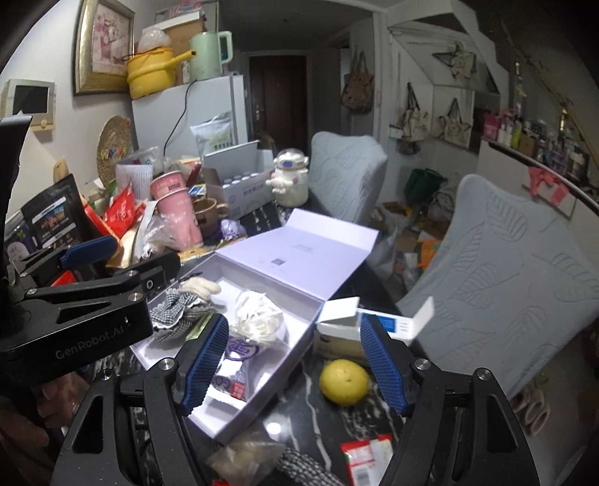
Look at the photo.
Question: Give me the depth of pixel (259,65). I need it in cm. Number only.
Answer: 264.6

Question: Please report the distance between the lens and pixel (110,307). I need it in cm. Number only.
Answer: 6.9

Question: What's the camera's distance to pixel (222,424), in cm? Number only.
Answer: 21.1

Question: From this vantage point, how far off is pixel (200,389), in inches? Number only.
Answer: 2.9

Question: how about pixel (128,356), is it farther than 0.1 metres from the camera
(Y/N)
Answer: Y

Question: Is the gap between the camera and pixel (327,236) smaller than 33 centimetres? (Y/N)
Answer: N

